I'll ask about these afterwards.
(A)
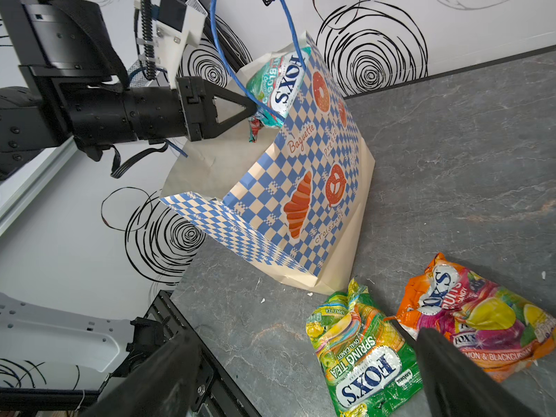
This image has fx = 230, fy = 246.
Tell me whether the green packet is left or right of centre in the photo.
right
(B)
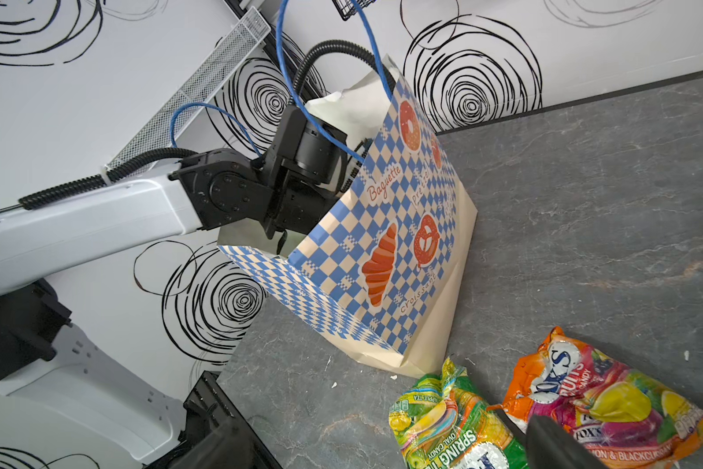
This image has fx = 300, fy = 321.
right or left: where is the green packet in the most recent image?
right
